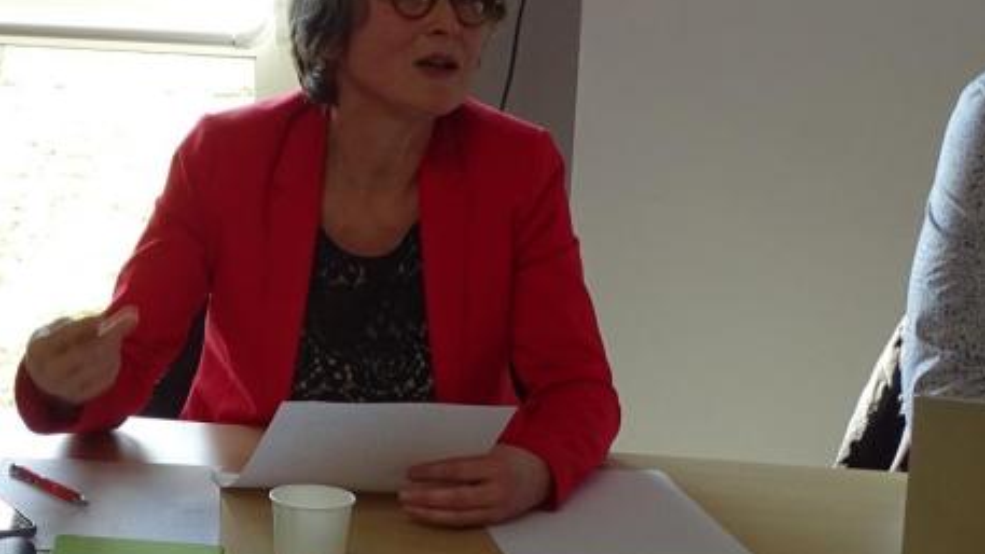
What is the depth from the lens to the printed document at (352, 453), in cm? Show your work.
Edges: (227, 485), (513, 410)
Real span across the view ~ 26.6 cm
Apparent span = sqrt((513 - 227)**2 + (485 - 410)**2) = 296 px
Focal length ~ 1890 px
Depth = focal length * real span / apparent span = 1890 * 26.6 / 296 = 169.8 cm
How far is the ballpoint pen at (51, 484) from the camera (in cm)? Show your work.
Edges: (7, 469), (87, 503)
Real span across the view ~ 8.0 cm
Apparent span = sqrt((87 - 7)**2 + (503 - 469)**2) = 87 px
Depth = focal length * real span / apparent span = 1890 * 8.0 / 87 = 173.8 cm
